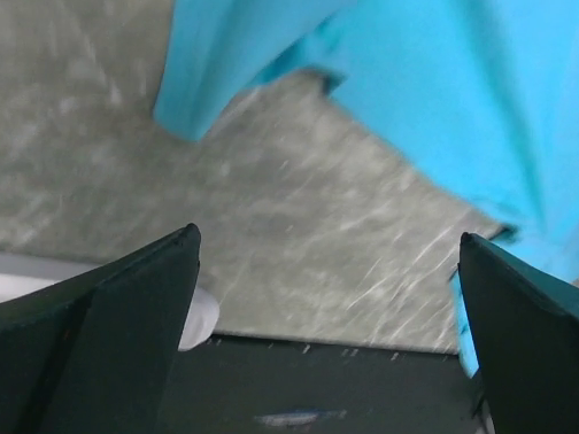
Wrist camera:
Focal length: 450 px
In this picture, the turquoise t-shirt at pixel (473, 46) is left of the gripper or right?
A) right
B) left

A)

remaining fingertip advance to the turquoise t-shirt at pixel (473, 46)?
A) 17.7 cm
B) 4.8 cm
C) 2.5 cm
D) 9.2 cm

A)

